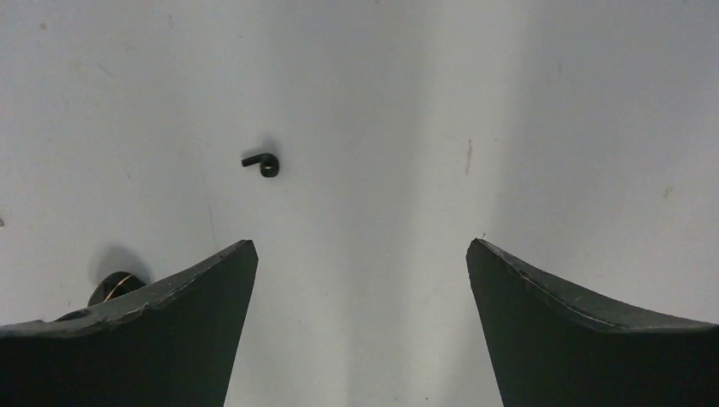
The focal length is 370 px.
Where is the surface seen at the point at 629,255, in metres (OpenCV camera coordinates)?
(0.195, 0.037, 0.263)

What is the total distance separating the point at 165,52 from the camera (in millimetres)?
272

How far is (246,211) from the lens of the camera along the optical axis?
0.292m

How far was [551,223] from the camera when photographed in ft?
0.869

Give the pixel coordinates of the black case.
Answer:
(114, 287)

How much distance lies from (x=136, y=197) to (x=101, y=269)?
8.0 cm

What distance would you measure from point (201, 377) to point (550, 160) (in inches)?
9.79

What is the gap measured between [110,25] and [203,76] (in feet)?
0.268

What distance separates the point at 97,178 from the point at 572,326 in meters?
0.351

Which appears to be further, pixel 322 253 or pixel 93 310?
pixel 322 253

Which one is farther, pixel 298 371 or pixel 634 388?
pixel 298 371

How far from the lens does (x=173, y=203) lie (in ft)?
0.976

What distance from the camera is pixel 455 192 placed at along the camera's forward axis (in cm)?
26.8

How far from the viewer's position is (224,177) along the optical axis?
0.287 meters

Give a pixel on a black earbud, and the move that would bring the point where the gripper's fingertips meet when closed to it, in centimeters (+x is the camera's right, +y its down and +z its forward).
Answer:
(263,163), offset (-7.4, -4.9, 12.5)

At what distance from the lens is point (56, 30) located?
27.8cm

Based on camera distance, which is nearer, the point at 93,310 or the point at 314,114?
the point at 93,310

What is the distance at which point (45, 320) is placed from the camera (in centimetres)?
33.8

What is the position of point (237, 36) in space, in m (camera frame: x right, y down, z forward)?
(-0.091, -0.122, 0.263)
